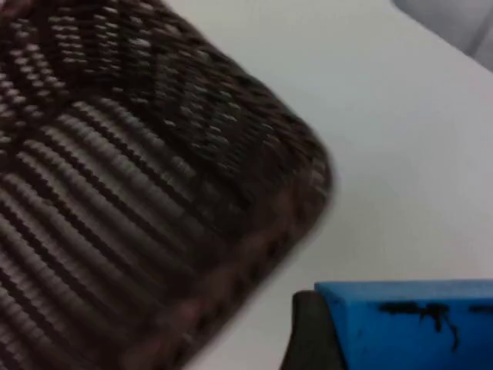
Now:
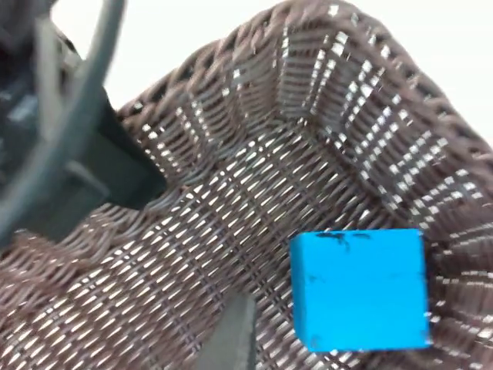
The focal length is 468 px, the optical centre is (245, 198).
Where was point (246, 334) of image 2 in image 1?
on the gripper
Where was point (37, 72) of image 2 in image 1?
out of view
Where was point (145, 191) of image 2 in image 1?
moved
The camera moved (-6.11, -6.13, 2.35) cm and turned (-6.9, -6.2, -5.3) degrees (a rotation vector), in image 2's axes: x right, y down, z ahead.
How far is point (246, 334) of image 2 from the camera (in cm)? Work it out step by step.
Same point in image 1: it moves with the camera, so can't triangulate
Depth by eye: about 9.1 cm
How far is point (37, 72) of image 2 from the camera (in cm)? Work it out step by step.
Same point in image 1: out of view, so can't triangulate
Depth by eye: about 15.5 cm
